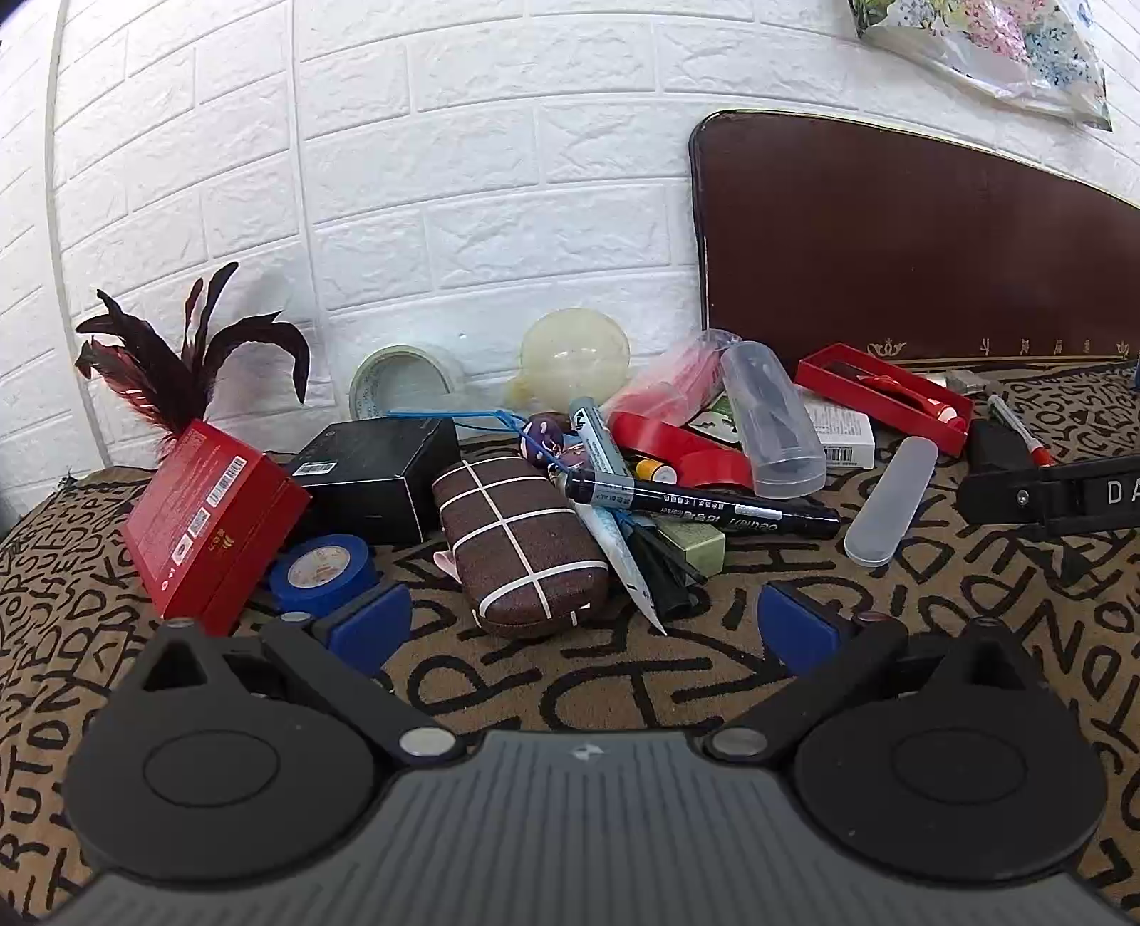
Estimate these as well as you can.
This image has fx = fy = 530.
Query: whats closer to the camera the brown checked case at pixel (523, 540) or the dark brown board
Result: brown checked case
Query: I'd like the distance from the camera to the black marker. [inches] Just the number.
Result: 9
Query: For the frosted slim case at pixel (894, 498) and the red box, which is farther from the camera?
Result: frosted slim case
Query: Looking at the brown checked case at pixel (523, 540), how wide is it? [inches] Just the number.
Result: 2
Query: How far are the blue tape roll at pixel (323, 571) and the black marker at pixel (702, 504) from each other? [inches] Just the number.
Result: 7
